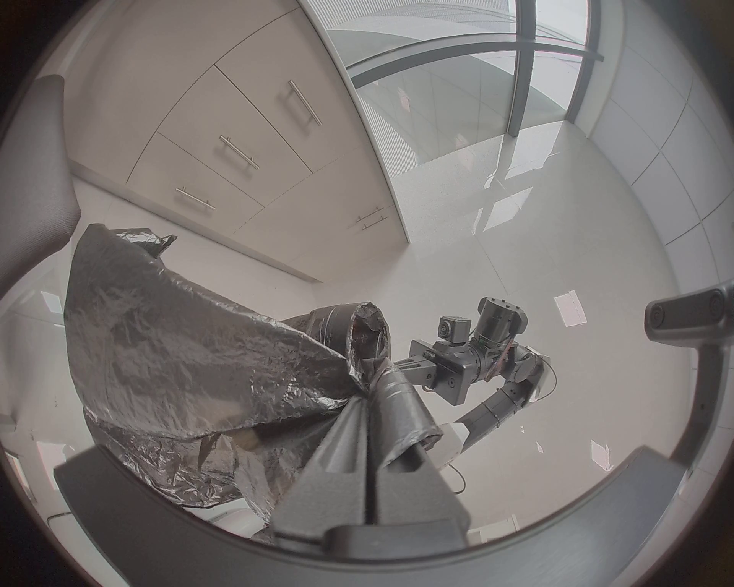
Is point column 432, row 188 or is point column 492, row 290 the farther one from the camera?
point column 432, row 188

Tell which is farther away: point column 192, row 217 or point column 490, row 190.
point column 490, row 190

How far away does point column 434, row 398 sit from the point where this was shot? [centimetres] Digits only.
100.7

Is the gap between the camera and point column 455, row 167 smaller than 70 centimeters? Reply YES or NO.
NO

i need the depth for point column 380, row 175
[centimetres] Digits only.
70.1

